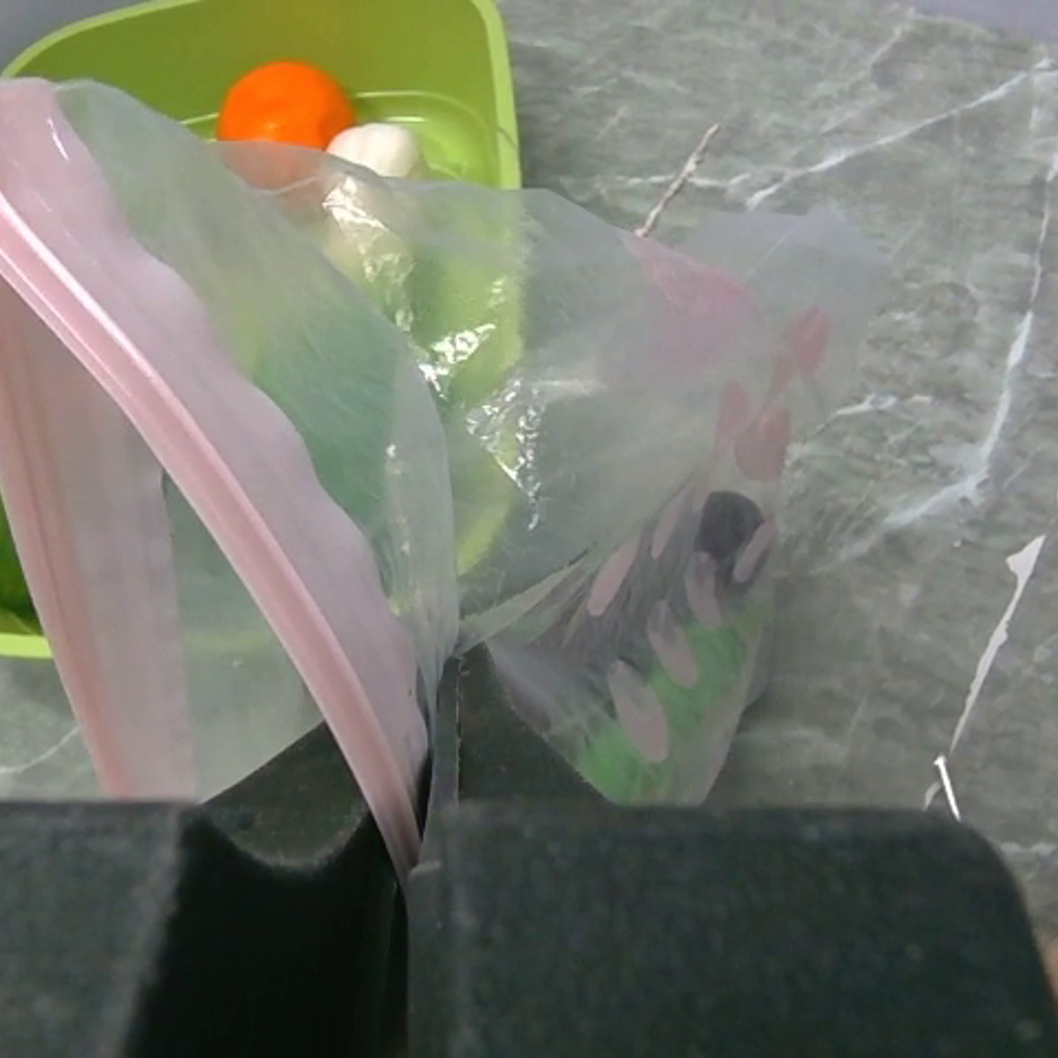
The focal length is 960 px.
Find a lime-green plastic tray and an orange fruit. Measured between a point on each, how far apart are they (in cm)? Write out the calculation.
Lime-green plastic tray: pixel (413, 54), depth ≈ 50.5 cm
Orange fruit: pixel (285, 104), depth ≈ 48.7 cm
Offset across the image ≈ 7.3 cm
Depth offset = 50.5 - 48.7 = 1.8 cm
Straight-line distance = sqrt(offset across the image^2 + depth offset^2) = sqrt(7.3^2 + 1.8^2) = 7.5 cm
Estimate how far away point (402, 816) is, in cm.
7.6
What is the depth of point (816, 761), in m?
0.38
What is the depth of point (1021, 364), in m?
0.43
